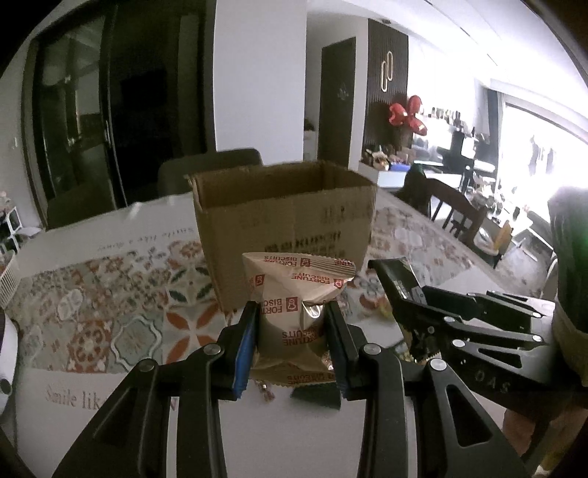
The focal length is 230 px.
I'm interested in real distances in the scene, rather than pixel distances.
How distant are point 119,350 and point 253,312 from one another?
264 mm

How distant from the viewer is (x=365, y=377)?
0.066 metres

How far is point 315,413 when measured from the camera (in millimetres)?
185

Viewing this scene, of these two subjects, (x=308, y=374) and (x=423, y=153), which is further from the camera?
(x=423, y=153)

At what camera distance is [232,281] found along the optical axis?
0.261 metres

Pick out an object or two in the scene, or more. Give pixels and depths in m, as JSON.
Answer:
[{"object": "open cardboard box", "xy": [282, 216], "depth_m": 0.239}]

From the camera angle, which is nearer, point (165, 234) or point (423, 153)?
point (165, 234)

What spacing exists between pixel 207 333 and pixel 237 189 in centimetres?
22.0

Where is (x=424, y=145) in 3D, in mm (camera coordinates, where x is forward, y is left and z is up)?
(2581, -1912, 1503)

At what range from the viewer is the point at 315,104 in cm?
313.3

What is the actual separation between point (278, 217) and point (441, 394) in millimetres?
215

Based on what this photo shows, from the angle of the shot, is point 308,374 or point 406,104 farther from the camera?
point 406,104

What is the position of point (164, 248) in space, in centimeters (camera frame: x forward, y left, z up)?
(41.1, 25.8, 0.2)

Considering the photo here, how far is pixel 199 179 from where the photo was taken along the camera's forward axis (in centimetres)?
30.9

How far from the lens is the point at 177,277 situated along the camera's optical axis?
1.131 feet

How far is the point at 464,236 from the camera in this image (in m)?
0.542

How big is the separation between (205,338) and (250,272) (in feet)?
0.608

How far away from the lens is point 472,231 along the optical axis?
0.528 meters
